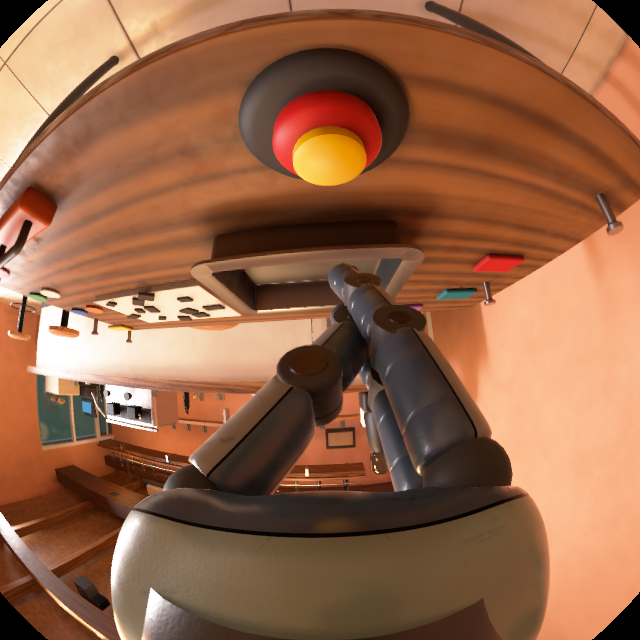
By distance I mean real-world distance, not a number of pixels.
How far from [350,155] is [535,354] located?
1.750 metres

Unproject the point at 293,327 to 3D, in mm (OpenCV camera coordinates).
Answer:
(-207, 59, 1973)

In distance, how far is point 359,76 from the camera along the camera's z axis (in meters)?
0.093

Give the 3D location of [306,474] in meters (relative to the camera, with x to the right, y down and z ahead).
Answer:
(-0.195, 2.226, 3.181)

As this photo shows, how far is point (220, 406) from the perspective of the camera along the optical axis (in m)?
4.620

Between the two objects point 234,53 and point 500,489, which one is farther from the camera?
point 234,53

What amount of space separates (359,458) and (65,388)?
5.232m

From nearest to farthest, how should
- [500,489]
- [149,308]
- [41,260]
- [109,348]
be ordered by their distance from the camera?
[500,489]
[41,260]
[149,308]
[109,348]

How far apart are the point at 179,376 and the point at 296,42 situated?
230.4 cm

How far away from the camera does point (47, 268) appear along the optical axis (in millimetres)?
247

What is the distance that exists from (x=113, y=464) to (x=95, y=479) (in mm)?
1368

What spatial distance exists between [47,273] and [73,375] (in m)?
2.939

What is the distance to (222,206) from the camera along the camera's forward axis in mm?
225

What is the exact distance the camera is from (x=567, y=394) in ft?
2.876

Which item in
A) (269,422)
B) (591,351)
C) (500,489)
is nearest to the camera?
(500,489)

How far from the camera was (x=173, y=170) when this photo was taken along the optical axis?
16.3 centimetres

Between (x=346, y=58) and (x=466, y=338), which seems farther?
(x=466, y=338)

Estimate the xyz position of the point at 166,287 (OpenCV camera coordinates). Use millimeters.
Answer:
(-274, -58, 393)

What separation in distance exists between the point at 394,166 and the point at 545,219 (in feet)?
0.801

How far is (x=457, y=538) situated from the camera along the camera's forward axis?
21 millimetres

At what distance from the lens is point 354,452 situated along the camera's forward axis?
4.316 m

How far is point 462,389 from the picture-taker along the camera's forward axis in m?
0.050

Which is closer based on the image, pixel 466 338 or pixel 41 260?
pixel 41 260
